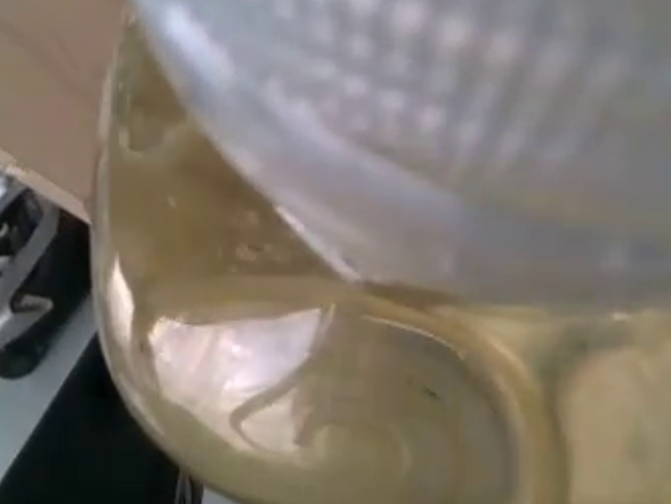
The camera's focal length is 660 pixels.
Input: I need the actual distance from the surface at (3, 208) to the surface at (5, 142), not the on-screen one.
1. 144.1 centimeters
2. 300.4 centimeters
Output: 1
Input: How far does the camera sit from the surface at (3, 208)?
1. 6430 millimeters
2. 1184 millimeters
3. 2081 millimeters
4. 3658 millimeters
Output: 3
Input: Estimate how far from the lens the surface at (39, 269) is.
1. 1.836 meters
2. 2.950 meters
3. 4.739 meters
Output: 1
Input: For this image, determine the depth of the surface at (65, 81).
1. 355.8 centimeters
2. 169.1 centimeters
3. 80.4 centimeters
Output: 3
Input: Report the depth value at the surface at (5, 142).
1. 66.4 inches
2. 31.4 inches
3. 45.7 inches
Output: 2
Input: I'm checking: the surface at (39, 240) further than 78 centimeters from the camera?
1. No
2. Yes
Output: 2
